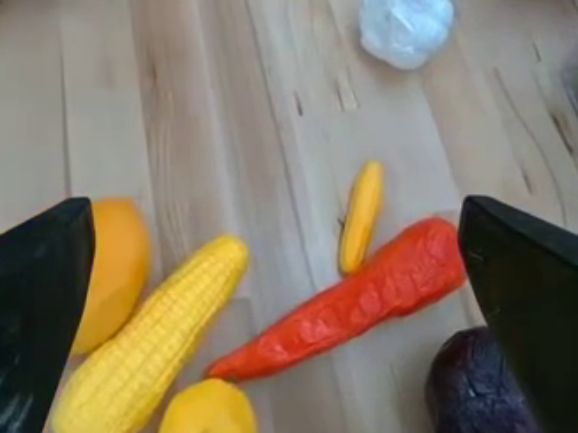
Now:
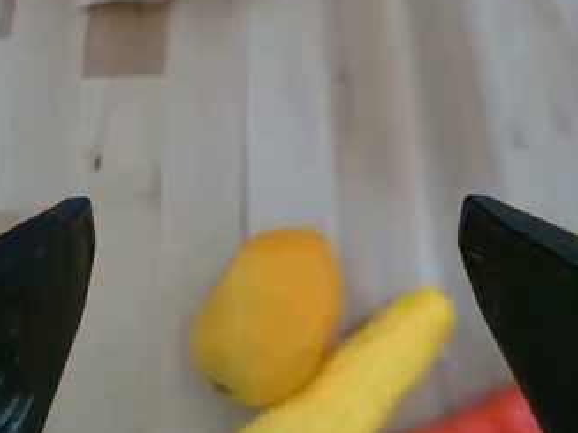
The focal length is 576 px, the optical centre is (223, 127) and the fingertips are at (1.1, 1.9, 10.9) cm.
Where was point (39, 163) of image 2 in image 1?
out of view
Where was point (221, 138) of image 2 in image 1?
[44, 133]
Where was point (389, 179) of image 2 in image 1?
[194, 153]
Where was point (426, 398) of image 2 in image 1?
[226, 325]
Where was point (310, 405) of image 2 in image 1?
[124, 344]
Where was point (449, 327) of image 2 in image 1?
[243, 264]
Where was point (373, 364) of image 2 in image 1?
[178, 303]
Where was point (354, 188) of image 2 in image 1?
[164, 163]
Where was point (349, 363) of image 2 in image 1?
[157, 305]
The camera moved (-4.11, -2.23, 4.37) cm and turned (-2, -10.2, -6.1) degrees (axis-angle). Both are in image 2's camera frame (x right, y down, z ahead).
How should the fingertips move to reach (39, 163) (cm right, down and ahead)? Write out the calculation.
Match in image 1: out of view, so can't triangulate
Estimated depth ≈ 29.9 cm
Right of the camera = (x - centre x) · depth / focal length = (39 - 223) · 29.9 / 576 = -9.6 cm
Down from the camera = (y - centre y) · depth / focal length = (163 - 127) · 29.9 / 576 = 1.9 cm
From the fingertips = (right, down, depth) - fingertips = (-9.6, 1.9, 29.9) - (1.1, 1.9, 10.9) = (-10.7, 0.0, 19.0) cm
Is that point where the fingertips would close? no
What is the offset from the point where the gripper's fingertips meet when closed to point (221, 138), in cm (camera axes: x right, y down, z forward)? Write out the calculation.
Match in image 1: (44, 133)
Lens distortion: small
Without the rotation = (44, 133) rotated by (2, 10.2, 6.1) degrees = (153, 100)
Disparity in x = 153 - 221 = -68 px
Pixels from centre = 153 - 223 = -70 px
Depth = (focal length · move right - pixels from centre · move ahead) / disparity = (576 · (-4.11) - (-70) · 4.37) / (-68) = (-2367.36 - (-305.9)) / (-68) = -2061.46 / (-68) = 30.3 cm
Right of the camera = (x - centre x) · depth / focal length = (221 - 223) · 30.3 / 576 = -0.1 cm
Down from the camera = (y - centre y) · depth / focal length = (138 - 127) · 30.3 / 576 = 0.6 cm
From the fingertips = (right, down, depth) - fingertips = (-0.1, 0.6, 30.3) - (1.1, 1.9, 10.9) = (-1.2, -1.3, 19.4) cm
Is that point where the fingertips would close? no
